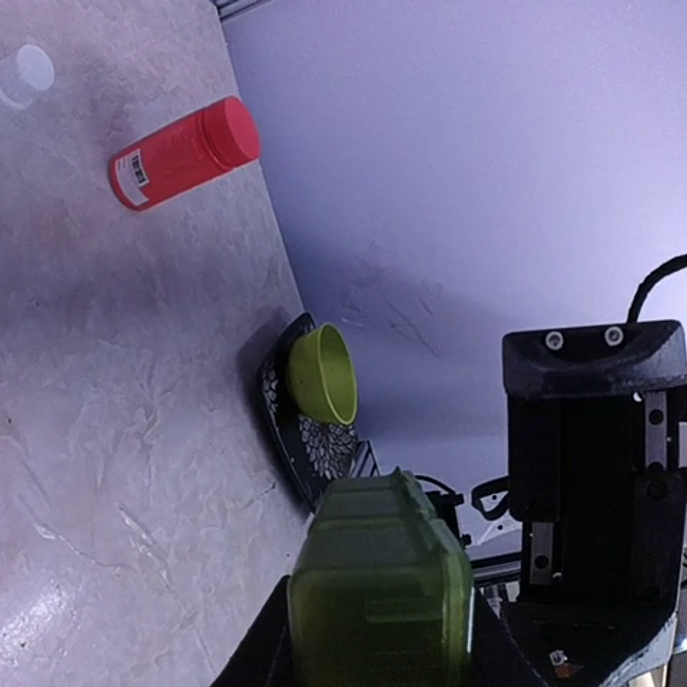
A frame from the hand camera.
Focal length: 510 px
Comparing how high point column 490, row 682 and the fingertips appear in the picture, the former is lower.
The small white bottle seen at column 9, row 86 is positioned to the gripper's left.
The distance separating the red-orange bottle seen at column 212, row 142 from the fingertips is 304mm.
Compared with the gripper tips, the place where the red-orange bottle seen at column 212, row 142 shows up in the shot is higher.
